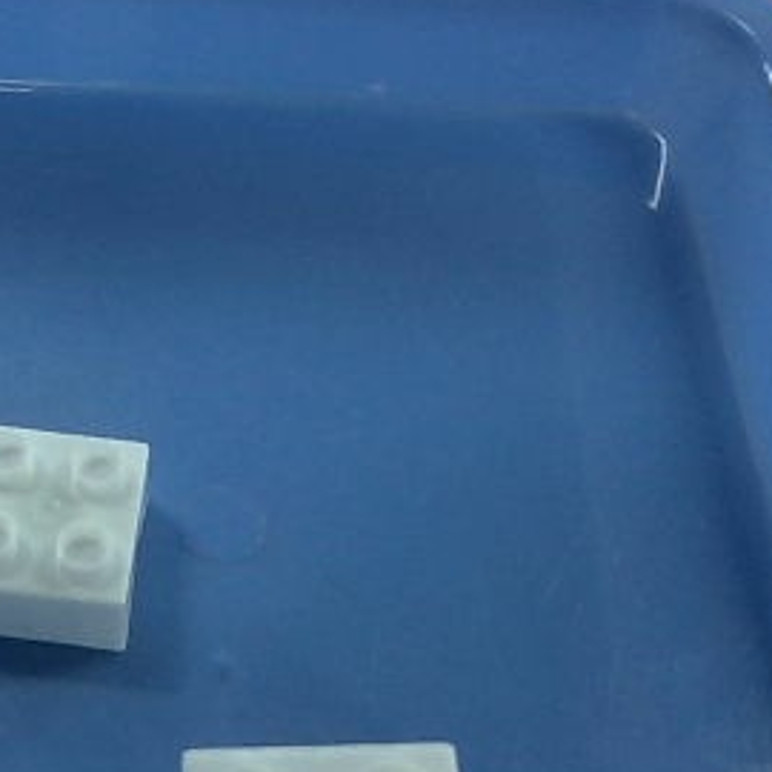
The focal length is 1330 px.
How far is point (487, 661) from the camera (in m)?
0.24
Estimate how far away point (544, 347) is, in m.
0.28
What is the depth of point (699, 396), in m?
0.28
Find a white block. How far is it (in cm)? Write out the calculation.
Position in the image: (38, 544)
Endpoints: (27, 639), (53, 432)
Size in the image = sqrt((53 - 27)^2 + (639 - 432)^2) = 209 px
Actual size: about 3.6 cm
Depth = focal length * actual size / size in the image = 1330 * 3.6 / 209 = 22.9 cm
